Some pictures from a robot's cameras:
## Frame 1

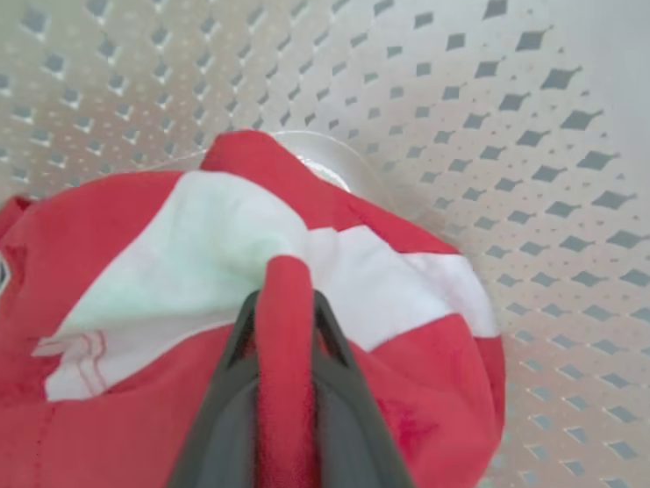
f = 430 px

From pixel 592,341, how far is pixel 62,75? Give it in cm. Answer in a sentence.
The actual distance between pixel 592,341 and pixel 62,75 is close to 18.1 centimeters.
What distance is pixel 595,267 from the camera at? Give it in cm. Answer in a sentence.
Pixel 595,267 sits 14.2 centimeters from the camera.
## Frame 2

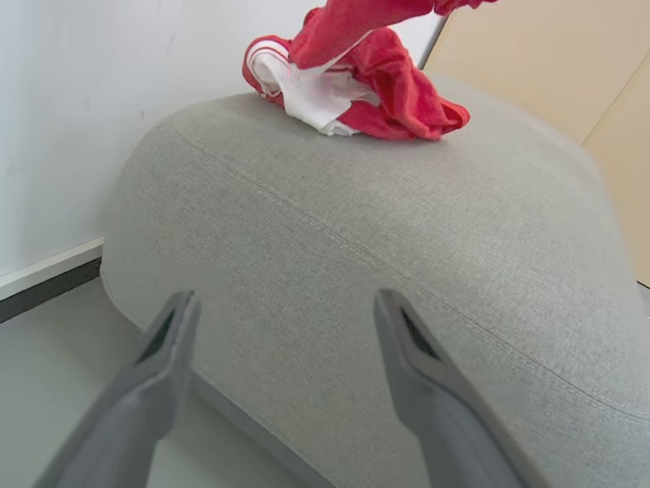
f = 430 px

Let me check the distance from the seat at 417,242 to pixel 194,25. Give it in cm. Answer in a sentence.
distance from the seat at 417,242 to pixel 194,25 is roughly 42.1 centimeters
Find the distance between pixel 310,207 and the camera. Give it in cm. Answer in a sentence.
The camera is separated from pixel 310,207 by 37.1 centimeters.
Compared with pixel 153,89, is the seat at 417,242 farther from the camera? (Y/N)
N
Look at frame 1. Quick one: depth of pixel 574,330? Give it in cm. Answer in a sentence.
The image puts pixel 574,330 at a depth of 15.5 centimeters.
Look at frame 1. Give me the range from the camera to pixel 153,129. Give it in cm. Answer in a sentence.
Pixel 153,129 lies at roughly 15.3 centimeters from the camera.
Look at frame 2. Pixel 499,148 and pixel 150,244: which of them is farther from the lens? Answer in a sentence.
Of pixel 499,148 and pixel 150,244, the camera is farther from pixel 499,148.
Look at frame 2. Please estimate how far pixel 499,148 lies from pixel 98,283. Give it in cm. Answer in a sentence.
A string stretched from pixel 499,148 to pixel 98,283 would measure 60.8 centimeters.
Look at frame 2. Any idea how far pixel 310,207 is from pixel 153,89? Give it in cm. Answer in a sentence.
In the real scene, pixel 310,207 and pixel 153,89 are separated by 32.9 centimeters, point to point.
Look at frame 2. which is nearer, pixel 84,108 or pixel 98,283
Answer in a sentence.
Weighing pixel 84,108 against pixel 98,283 for camera distance, the nearer is pixel 84,108.
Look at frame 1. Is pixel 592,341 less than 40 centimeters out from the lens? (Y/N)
Y
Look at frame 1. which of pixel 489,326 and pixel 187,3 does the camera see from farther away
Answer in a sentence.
Between pixel 489,326 and pixel 187,3, the more distant from the lens is pixel 489,326.
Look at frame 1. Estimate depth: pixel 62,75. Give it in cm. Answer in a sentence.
The camera is separated from pixel 62,75 by 10.7 centimeters.
